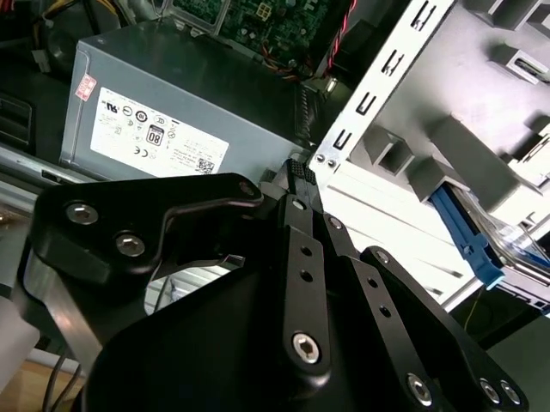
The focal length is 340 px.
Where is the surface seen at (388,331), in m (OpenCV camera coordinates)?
(0.026, 0.029, 0.077)

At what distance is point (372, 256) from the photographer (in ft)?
0.39

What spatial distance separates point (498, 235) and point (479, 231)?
0.02 meters

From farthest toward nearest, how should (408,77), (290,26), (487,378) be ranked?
(408,77) > (290,26) > (487,378)

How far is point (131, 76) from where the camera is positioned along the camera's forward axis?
18.4 cm

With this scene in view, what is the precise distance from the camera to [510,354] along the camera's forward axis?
68.03 inches

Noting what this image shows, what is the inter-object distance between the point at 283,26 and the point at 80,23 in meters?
0.19

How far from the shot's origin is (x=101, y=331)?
0.210 feet

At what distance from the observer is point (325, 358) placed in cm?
6.4

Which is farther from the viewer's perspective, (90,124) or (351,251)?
(90,124)

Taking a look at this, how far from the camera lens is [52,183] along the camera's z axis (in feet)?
0.70

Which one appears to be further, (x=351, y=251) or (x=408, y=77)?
(x=408, y=77)

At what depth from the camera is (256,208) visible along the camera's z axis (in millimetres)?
115

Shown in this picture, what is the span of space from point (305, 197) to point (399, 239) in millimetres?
335

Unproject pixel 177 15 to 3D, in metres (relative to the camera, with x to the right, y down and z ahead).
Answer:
(-0.078, -0.153, 0.272)

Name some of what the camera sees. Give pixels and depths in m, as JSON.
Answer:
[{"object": "case wall", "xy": [378, 86], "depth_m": 0.165}]

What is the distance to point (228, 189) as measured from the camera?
0.11 m

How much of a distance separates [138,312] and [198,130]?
0.14 meters
